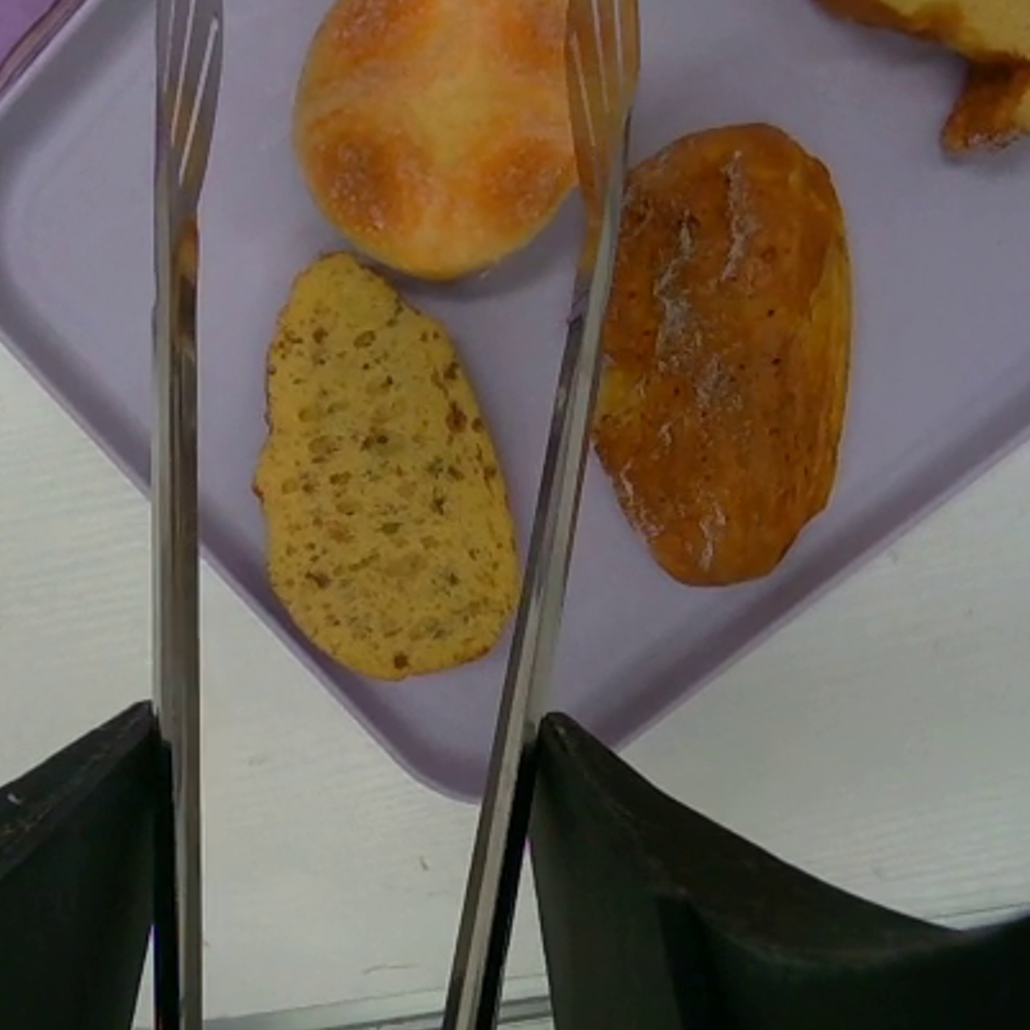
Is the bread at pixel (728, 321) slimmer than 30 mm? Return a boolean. False
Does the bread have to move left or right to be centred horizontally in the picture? Left.
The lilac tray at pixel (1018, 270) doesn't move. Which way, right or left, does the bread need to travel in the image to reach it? Right.
